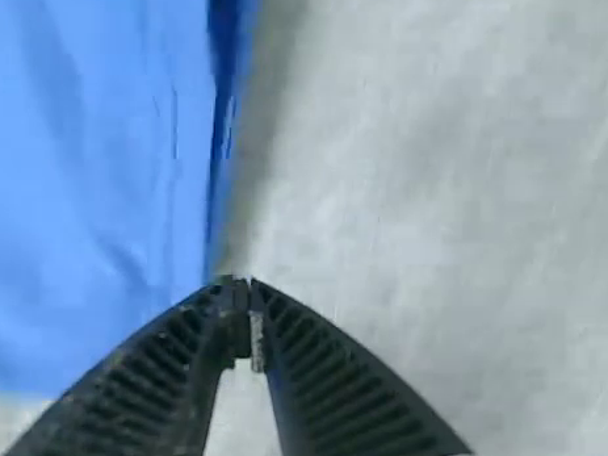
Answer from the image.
* **camera range to pixel (300, 54):** 7 inches
* **camera range to pixel (321, 199):** 8 inches
* **camera range to pixel (277, 196):** 8 inches
* **camera range to pixel (254, 26):** 7 inches
